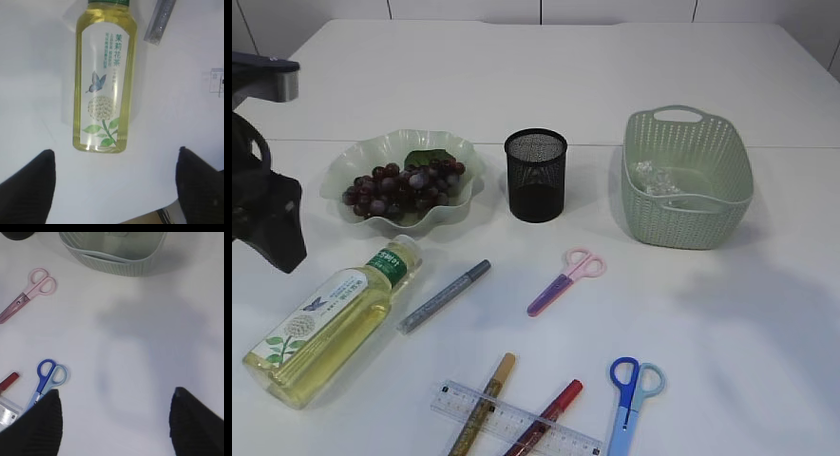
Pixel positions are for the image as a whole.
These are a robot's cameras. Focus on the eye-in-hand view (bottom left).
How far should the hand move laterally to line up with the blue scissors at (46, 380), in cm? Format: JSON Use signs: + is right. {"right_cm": -10.8}
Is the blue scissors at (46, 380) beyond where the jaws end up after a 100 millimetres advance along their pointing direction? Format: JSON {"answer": true}
